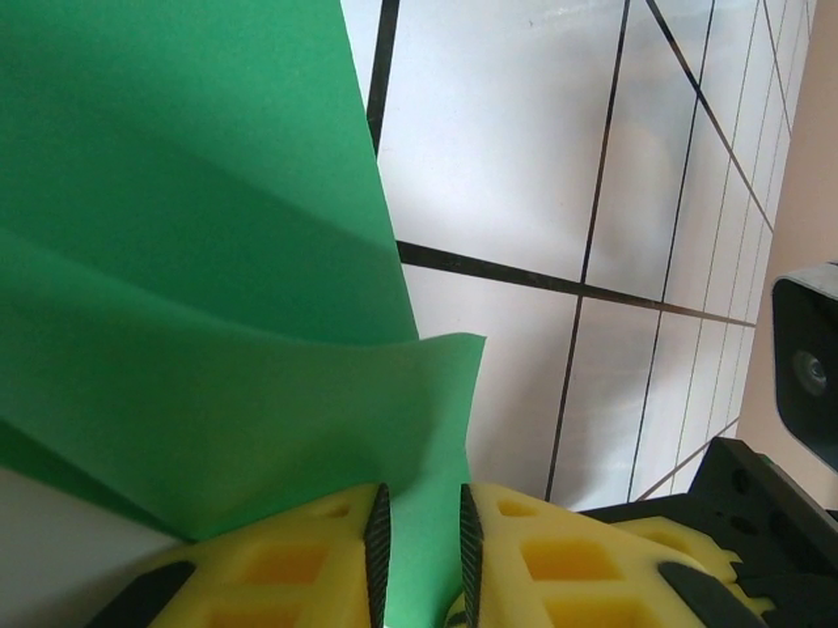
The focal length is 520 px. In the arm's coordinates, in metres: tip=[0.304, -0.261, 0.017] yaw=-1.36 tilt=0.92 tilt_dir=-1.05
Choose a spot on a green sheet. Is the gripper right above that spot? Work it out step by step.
Green sheet: at (216, 366)
Where the gripper would land: (393, 491)
Gap right in the picture ~ -0.032 m
Gap up in the picture ~ 0.032 m
Picture right, in the arm's axes = (cos(yaw), sin(yaw)) = (cos(-1.36), sin(-1.36)) = (0.209, -0.978)
Picture up, in the arm's axes = (-sin(yaw), cos(yaw)) = (0.978, 0.209)
Move = gap right * picture right + gap up * picture up = -0.032 * (0.209, -0.978) + 0.032 * (0.978, 0.209) = (0.025, 0.038) m
Target = tip + move = (0.304, -0.261) + (0.025, 0.038) = (0.329, -0.223) m
Length of the move = sqrt(0.025**2 + 0.038**2) = 0.045 m
Lined up (within 0.02 m)? 0.045 >= 0.02, so no
